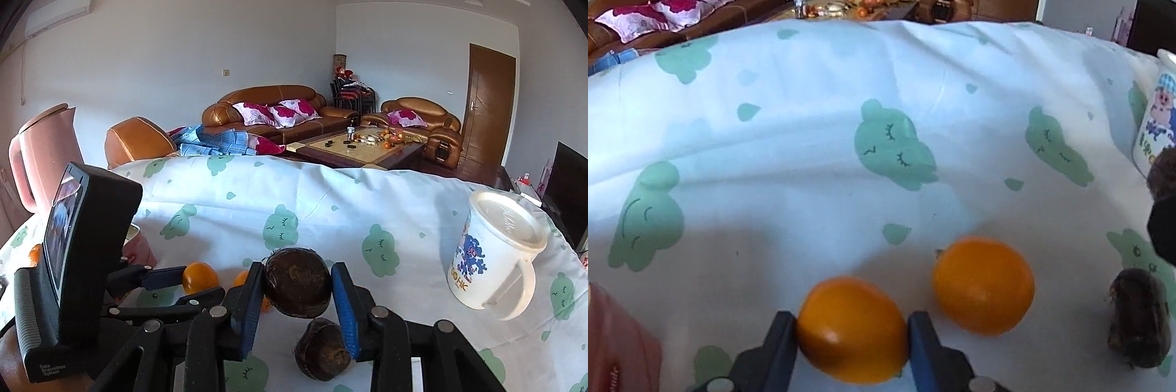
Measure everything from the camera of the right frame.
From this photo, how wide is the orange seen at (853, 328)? 3.9 centimeters
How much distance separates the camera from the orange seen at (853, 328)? 10.3 centimeters
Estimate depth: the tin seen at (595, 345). 8.1 centimeters
